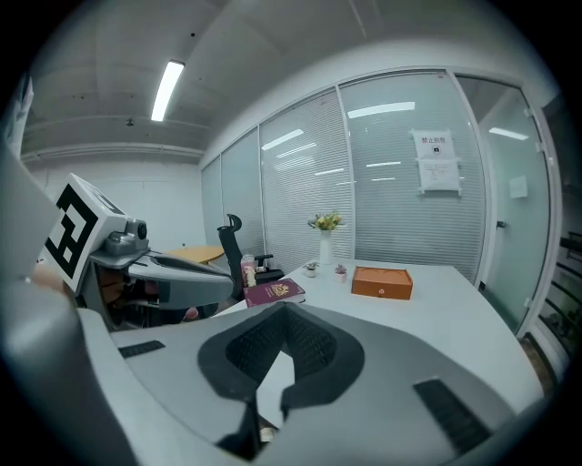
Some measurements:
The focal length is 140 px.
**Question:** Let me know the depth of the point at x=219, y=205.
**Answer:** 2.37 m.

**Question:** Let me know the depth of the point at x=176, y=262.
**Answer:** 0.14 m.

**Question:** Let me know the depth of the point at x=300, y=299.
**Answer:** 0.50 m.

**Question:** Let me know the depth of the point at x=281, y=163.
**Answer:** 1.42 m.

**Question:** Let me know the depth of the point at x=191, y=126.
**Answer:** 2.01 m.

**Question:** Let me know the depth of the point at x=223, y=119.
**Answer:** 1.97 m.

**Question:** what depth is the point at x=293, y=169 at
**Answer:** 1.35 m.

**Question:** Quick check: how far is the point at x=176, y=262 from the point at x=281, y=163?
**Answer:** 1.53 m.

